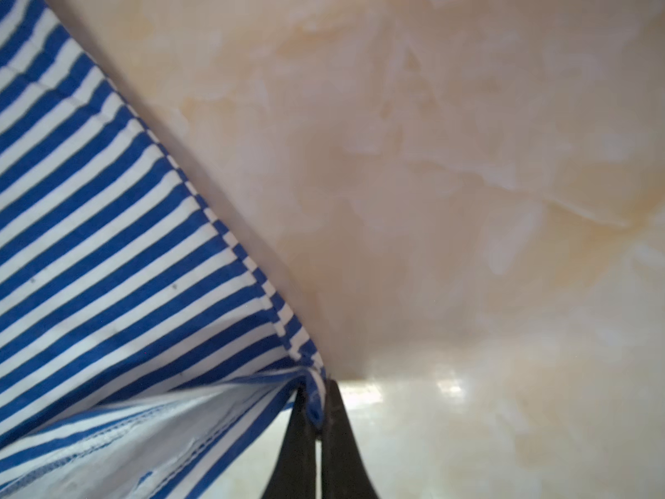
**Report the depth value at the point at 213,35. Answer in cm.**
8.3 cm.

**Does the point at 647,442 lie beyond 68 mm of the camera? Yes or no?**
Yes.

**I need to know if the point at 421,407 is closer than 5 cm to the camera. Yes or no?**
No.

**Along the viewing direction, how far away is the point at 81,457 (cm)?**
10.6 cm.

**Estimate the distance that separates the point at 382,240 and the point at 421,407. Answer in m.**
0.061 m.

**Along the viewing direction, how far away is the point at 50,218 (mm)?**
90 mm.

